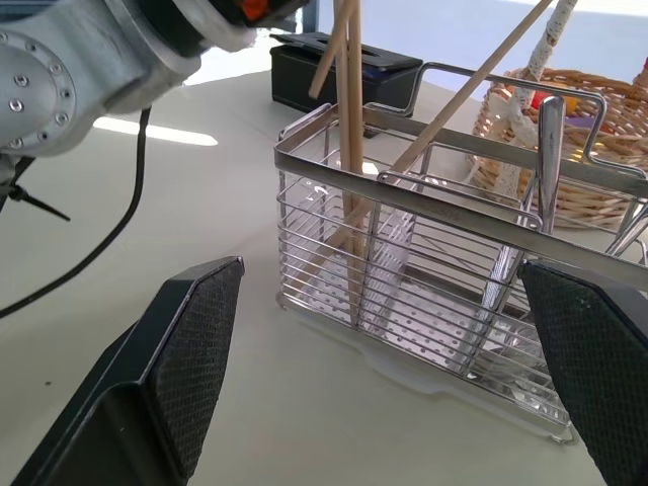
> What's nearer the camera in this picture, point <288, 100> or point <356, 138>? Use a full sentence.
From the camera's viewpoint, the closer of point <288, 100> and point <356, 138> is point <356, 138>.
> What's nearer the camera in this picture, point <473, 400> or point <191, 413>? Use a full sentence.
From the camera's viewpoint, the closer of point <473, 400> and point <191, 413> is point <191, 413>.
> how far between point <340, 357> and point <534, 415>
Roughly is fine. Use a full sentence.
Point <340, 357> and point <534, 415> sit about 13 cm from each other.
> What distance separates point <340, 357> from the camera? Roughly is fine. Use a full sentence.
Along the camera's viewing axis, point <340, 357> is 28 cm out.
